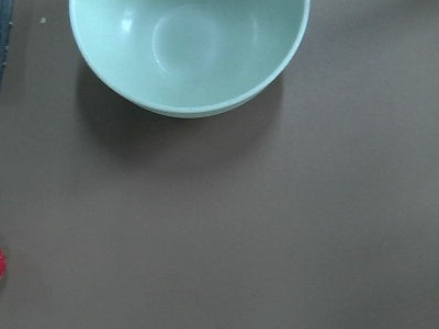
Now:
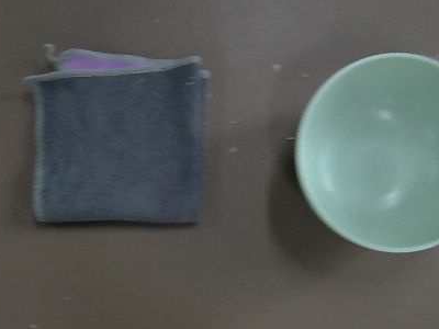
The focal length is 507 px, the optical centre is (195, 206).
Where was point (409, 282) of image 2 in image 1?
[230, 175]
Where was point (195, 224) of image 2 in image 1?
out of view
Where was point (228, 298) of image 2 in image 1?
[19, 181]
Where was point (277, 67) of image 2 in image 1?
out of view
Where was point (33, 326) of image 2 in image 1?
out of view
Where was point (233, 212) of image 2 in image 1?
[35, 86]
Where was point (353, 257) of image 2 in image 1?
[167, 143]
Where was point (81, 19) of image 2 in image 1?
out of view
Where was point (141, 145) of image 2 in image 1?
out of view
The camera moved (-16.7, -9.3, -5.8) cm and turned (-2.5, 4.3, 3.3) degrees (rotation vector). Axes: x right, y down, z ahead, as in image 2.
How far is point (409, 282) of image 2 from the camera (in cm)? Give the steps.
In image 1: (230, 175)
Lens distortion: small
With the camera's turn undone = (230, 175) rotated by (2.5, -4.3, -3.3) degrees = (189, 152)
Parallax in x = 189 - 409 = -220 px
Pixels from centre = 189 - 195 = -6 px
Depth = (focal length * move right - pixels from centre * move ahead) / parallax = (507 * (-16.7) - (-6) * (-5.8)) / (-220) = (-8466.9 - 34.8) / (-220) = -8501.7 / (-220) = 38.6 cm
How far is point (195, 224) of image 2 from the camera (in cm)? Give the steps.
In image 1: out of view, so can't triangulate
Depth: about 38.8 cm
